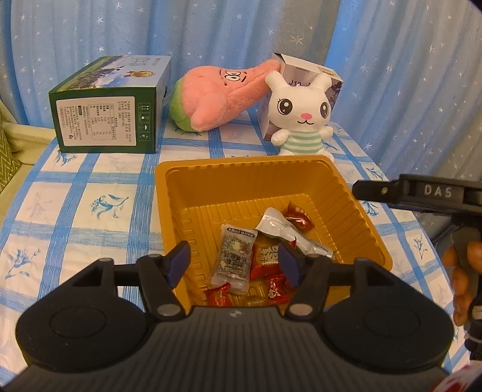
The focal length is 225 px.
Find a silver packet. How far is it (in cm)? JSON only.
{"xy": [283, 228], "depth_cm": 28.8}
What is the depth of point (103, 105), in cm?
29.8
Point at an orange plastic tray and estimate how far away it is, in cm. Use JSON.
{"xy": [228, 174], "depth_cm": 30.2}
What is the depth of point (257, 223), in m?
0.32
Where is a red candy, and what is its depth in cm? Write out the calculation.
Pixel: (297, 218)
Opposite edges: (287, 207), (311, 229)
Span in the image = √((311 − 287)² + (229 − 207)²) = 33 px
Actual span ≈ 4.9 cm
Depth = focal length × actual span / span in the image = 225 × 4.9 / 33 = 33.4 cm
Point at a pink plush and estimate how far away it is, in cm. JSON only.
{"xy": [216, 96], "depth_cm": 39.3}
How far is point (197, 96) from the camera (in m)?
0.39
